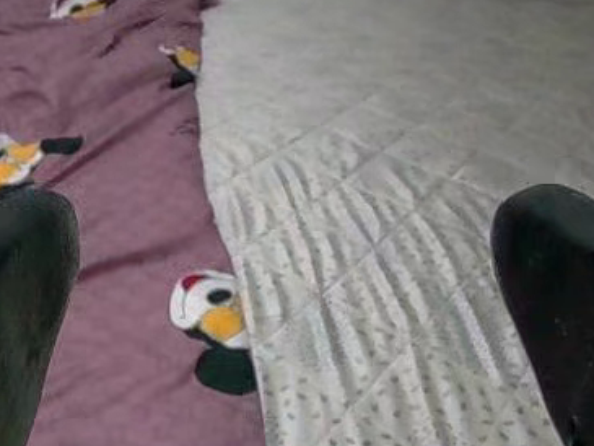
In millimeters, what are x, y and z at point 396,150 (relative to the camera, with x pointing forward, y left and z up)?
(845, -124, 92)

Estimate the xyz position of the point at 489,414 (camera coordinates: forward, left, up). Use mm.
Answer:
(541, -149, -149)

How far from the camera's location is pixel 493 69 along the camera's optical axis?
109.5 centimetres

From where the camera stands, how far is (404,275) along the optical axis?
65.7cm

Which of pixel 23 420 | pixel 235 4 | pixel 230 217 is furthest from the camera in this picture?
pixel 235 4

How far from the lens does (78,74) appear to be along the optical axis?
2.688ft

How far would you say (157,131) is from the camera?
0.77 m

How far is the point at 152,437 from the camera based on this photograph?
454 millimetres

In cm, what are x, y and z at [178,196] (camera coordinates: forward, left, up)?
(66.7, 12.2, 2.8)

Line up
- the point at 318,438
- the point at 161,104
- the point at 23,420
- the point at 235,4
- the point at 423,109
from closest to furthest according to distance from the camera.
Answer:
the point at 23,420 → the point at 318,438 → the point at 161,104 → the point at 423,109 → the point at 235,4

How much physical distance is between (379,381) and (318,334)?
0.216ft

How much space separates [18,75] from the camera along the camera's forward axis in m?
0.81

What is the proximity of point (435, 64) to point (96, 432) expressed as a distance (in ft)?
2.73

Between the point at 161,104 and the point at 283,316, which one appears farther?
the point at 161,104

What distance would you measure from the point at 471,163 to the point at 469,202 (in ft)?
0.29

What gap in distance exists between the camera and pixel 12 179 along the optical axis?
66.4 cm

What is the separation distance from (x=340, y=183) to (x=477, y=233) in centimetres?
15.9

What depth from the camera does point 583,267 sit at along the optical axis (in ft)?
0.27

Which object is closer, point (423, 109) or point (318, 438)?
point (318, 438)

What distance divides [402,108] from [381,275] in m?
0.36

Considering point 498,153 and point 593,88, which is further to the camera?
point 593,88

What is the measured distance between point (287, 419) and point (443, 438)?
0.389 ft

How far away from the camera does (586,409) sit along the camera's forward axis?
0.268 ft
